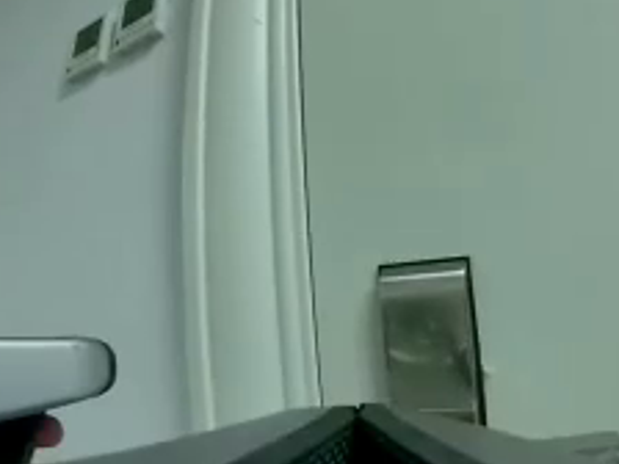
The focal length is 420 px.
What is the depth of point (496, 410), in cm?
26.3
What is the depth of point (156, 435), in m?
0.366
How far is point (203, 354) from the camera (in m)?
0.328
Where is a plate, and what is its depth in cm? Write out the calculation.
Pixel: (429, 335)
Edge pixels: (381, 349), (477, 340)
Size in pixels = √((477 - 381)² + (349 - 340)²) = 96 px
Real size ≈ 6.9 cm
Distance from the camera = focal length · real size / size in pixels = 420 · 6.9 / 96 = 30.2 cm
